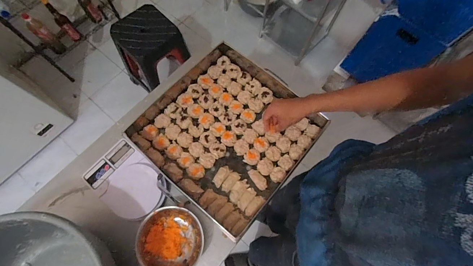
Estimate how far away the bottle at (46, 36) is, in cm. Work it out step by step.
Edge pixels: (22, 13), (63, 52)
Real span: about 33.7 cm
Span in the image = sqrt((63 - 22)^2 + (52 - 13)^2) = 57 px
Focal length: about 230 px
Distance = focal length * real span / span in the image = 230 * 33.7 / 57 = 136.0 cm
